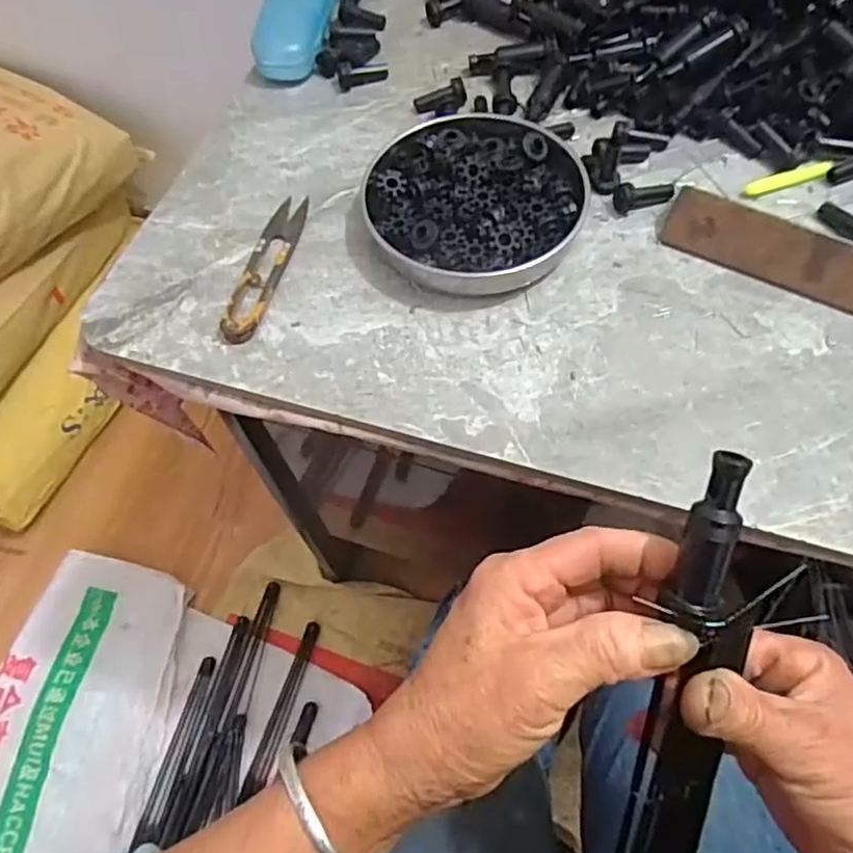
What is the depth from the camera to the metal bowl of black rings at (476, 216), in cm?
43.1
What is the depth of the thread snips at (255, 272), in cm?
42.4
